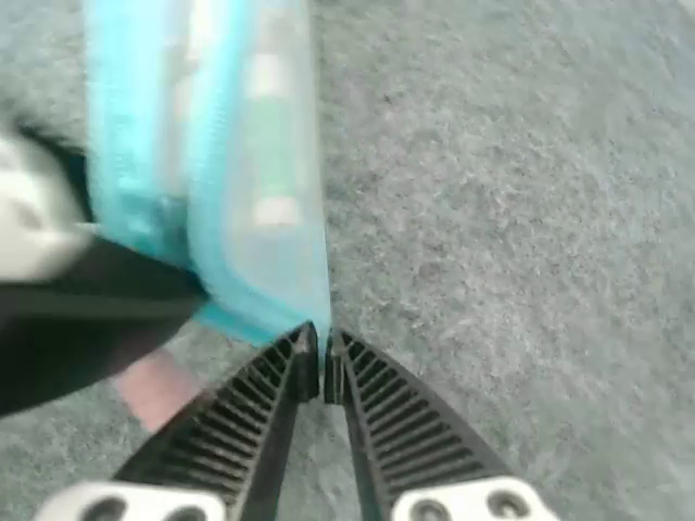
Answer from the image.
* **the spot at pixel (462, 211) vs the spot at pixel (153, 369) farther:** the spot at pixel (462, 211)
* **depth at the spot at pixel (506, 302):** 23.9 cm
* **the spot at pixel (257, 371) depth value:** 11.0 cm
